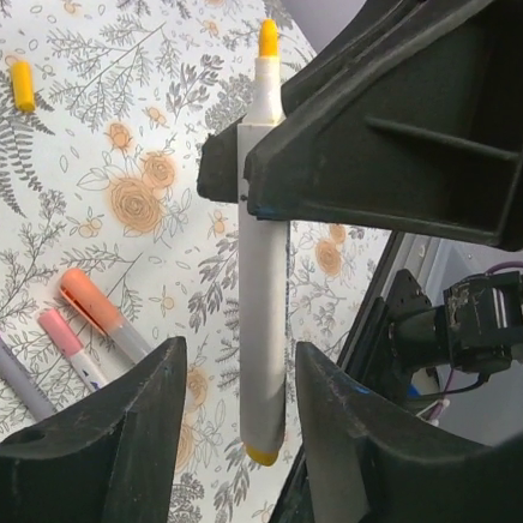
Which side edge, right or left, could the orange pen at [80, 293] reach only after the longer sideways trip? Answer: Right.
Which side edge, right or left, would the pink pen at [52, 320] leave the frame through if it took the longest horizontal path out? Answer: Right.
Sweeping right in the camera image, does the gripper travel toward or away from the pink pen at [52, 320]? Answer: Away from.
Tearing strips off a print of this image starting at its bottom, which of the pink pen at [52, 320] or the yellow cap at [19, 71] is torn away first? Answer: The pink pen.
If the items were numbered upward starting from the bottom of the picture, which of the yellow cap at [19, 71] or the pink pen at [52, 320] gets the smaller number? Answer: The pink pen.
